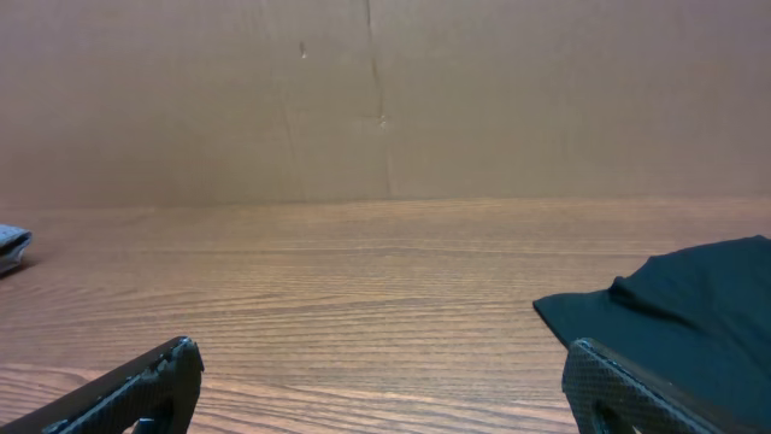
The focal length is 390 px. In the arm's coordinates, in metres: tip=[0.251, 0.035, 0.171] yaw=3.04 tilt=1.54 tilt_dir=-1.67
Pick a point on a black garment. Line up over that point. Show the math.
Black garment: at (681, 315)
Going straight down, the gripper lands: below the picture
Gap right in the picture ~ 0.244 m
Gap up in the picture ~ 0.195 m
Picture right, in the arm's axes = (cos(yaw), sin(yaw)) = (cos(3.04), sin(3.04)) = (-0.995, 0.101)
Picture up, in the arm's axes = (-sin(yaw), cos(yaw)) = (-0.101, -0.995)
Move = gap right * picture right + gap up * picture up = 0.244 * (-0.995, 0.101) + 0.195 * (-0.101, -0.995) = (-0.262, -0.169) m
Target = tip + move = (0.251, 0.035) + (-0.262, -0.169) = (-0.011, -0.134) m
Length of the move = sqrt((-0.262)**2 + (-0.169)**2) = 0.312 m
Already lined up (within 0.02 m)? 0.312 >= 0.02, so no
